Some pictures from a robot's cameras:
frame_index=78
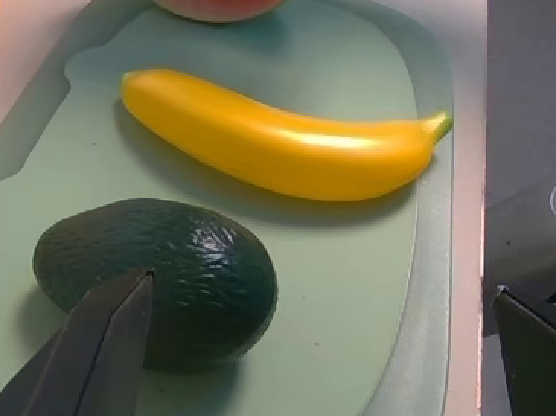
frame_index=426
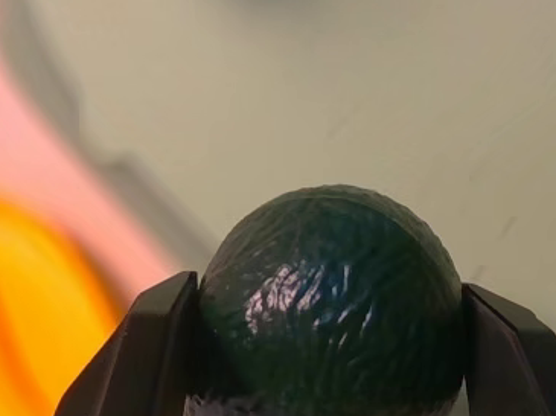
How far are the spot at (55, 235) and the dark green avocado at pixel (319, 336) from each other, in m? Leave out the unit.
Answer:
0.209
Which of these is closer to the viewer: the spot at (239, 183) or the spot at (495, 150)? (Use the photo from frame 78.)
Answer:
spot at (239, 183)
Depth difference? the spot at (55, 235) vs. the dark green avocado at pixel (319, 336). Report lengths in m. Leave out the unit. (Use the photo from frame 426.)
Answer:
0.178
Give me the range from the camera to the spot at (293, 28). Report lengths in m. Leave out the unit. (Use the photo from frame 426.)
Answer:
0.218
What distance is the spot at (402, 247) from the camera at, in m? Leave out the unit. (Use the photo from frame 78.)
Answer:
0.270
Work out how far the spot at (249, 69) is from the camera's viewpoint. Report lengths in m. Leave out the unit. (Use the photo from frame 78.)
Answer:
0.347
